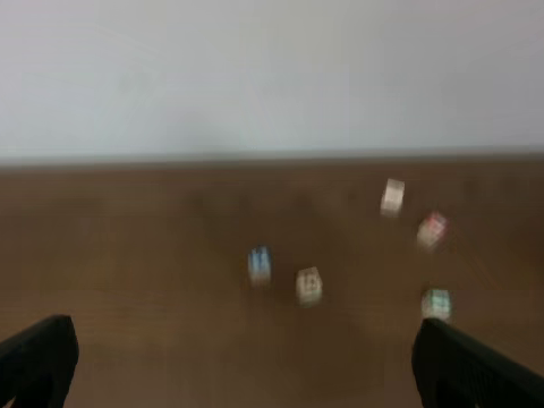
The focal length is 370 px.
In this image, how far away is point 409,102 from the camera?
2.293ft

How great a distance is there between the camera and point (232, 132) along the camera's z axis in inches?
27.96

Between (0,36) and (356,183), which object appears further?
(356,183)

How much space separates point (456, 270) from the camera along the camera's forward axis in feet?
2.08

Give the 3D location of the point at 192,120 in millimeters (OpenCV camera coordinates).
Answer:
(-150, -156, 679)

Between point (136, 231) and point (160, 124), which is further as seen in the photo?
point (160, 124)

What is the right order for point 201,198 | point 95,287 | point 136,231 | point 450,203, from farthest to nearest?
1. point 450,203
2. point 201,198
3. point 136,231
4. point 95,287

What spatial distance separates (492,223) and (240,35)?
0.55m

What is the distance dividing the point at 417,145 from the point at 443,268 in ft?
0.92

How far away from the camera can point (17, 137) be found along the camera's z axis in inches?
26.04

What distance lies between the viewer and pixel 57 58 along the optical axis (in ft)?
1.80

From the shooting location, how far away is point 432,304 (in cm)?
56.3

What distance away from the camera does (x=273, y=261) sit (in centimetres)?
60.8

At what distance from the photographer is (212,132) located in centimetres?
70.5

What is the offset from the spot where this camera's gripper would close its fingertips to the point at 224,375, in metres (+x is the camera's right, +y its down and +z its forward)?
(-0.057, 0.203, 0.407)

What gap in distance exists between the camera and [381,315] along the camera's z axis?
0.57 meters

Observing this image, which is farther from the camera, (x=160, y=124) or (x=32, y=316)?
(x=160, y=124)

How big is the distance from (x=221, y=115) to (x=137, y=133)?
16.7 cm

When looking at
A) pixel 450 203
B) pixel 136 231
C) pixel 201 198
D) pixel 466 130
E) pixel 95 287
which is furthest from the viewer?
pixel 466 130

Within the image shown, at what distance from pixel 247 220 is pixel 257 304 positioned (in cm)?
15.2

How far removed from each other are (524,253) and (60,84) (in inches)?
33.05

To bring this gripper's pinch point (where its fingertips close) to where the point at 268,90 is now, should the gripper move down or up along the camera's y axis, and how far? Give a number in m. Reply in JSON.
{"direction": "up", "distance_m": 0.232}

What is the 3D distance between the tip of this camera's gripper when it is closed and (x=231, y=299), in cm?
48.5

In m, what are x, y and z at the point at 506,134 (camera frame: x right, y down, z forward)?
(0.480, -0.144, 0.794)

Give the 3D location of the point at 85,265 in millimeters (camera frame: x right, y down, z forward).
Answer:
(-300, 99, 568)

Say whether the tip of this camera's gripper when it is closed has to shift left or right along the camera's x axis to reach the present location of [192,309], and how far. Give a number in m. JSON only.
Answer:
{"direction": "left", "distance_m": 0.112}

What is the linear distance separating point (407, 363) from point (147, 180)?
523 mm
